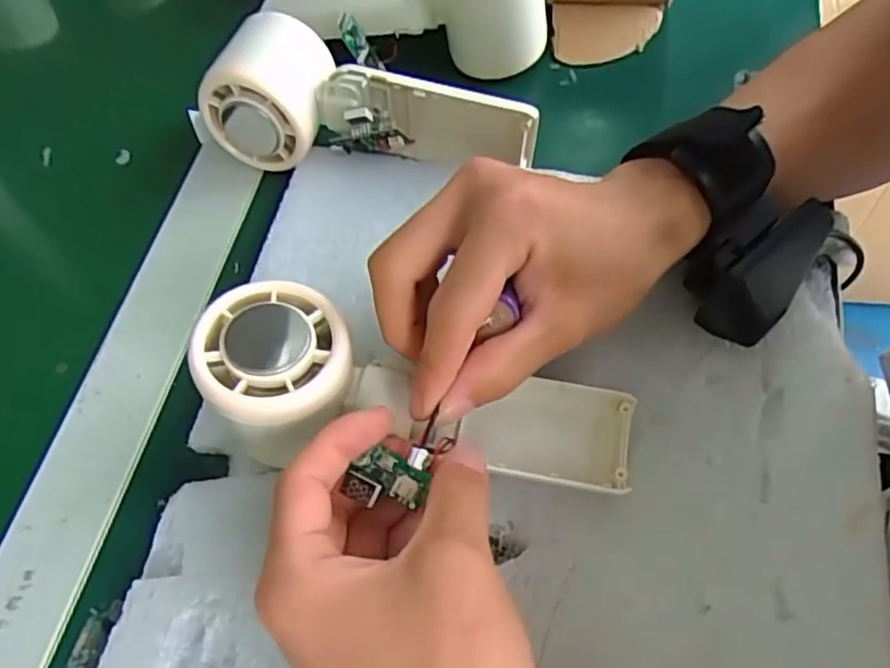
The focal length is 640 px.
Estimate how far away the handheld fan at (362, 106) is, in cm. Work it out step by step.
Edges: (221, 50), (527, 164)
Real span ≈ 17.1 cm
Span in pixels = √((527 − 221)² + (164 − 50)²) = 327 px
Distance = focal length × real span ÷ span in pixels = 640 × 17.1 ÷ 327 = 33.5 cm
